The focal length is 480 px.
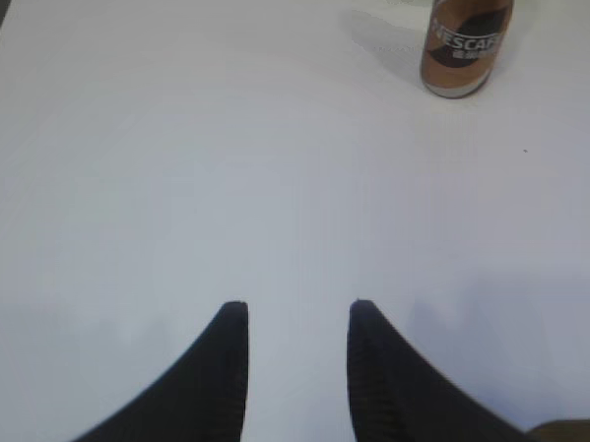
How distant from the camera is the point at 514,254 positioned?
346 mm

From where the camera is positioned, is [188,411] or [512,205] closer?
[188,411]

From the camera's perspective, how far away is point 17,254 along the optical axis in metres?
0.369

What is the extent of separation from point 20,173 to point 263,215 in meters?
0.210

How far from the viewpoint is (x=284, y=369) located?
31.9 centimetres

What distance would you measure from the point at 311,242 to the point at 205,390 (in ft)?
0.921

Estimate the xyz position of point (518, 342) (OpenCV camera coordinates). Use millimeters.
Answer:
(144, 78, 318)

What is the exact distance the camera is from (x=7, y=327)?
0.342 metres

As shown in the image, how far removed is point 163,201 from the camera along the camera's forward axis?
384 mm

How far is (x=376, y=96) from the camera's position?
42.1cm

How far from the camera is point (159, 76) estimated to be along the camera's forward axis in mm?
448

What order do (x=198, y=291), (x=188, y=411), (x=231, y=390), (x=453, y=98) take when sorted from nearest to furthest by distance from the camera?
(x=188, y=411), (x=231, y=390), (x=198, y=291), (x=453, y=98)

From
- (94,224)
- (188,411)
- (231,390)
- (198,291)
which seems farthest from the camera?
(94,224)

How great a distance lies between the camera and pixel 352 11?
0.474 metres

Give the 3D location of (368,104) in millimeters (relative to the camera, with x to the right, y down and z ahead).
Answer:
(64, -101, 418)

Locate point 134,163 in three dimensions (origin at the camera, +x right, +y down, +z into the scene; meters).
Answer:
(-0.134, -0.048, 0.402)

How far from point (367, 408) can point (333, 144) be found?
0.321 m

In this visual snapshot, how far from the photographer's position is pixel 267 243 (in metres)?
0.361

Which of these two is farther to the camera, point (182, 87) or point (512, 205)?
point (182, 87)

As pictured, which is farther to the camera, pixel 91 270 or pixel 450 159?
pixel 450 159

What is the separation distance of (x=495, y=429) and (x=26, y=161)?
1.422 feet

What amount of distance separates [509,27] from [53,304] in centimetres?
45.3

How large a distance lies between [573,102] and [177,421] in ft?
1.422
